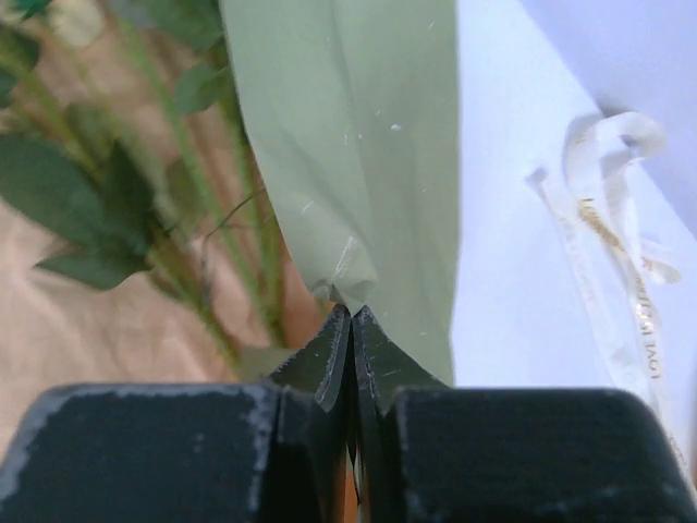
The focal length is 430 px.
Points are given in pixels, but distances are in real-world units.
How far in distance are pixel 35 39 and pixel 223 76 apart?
0.080 meters

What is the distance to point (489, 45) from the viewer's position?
13.37 inches

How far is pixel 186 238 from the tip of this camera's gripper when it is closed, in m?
0.103

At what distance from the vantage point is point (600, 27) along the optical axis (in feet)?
1.206

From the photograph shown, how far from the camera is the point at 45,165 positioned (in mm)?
169

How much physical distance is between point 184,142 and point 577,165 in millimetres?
311

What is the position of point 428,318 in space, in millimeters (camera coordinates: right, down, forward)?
(47, 34, 266)

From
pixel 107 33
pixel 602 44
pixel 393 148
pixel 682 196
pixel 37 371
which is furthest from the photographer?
pixel 682 196

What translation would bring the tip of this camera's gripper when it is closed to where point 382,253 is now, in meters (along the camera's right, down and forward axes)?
(0.018, -0.024, 0.102)

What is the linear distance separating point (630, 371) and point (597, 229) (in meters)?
0.123

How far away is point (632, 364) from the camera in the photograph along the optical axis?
1.176 ft

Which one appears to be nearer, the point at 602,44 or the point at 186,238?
the point at 186,238

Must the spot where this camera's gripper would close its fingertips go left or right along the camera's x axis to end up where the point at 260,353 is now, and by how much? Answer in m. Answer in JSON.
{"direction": "left", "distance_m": 0.046}

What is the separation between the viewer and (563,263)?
33.6 cm

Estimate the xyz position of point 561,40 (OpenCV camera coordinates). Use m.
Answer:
(0.192, -0.207, 0.390)

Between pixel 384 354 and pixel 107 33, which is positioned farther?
pixel 107 33

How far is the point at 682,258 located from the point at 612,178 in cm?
14.4

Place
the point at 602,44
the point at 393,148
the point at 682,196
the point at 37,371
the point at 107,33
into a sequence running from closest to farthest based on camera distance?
the point at 37,371 < the point at 107,33 < the point at 393,148 < the point at 602,44 < the point at 682,196

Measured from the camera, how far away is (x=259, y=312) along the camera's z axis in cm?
22.0

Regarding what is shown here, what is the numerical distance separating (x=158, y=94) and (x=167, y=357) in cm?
12.8

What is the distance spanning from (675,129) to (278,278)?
1.329ft

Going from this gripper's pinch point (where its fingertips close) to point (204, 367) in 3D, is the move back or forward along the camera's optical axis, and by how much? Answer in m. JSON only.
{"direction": "forward", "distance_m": 0.055}

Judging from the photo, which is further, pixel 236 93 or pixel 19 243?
pixel 236 93

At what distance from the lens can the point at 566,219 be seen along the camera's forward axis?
34.7cm

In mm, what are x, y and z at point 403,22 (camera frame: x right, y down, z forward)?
(35, -168, 293)

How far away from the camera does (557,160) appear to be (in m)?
0.354

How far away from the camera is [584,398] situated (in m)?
0.033
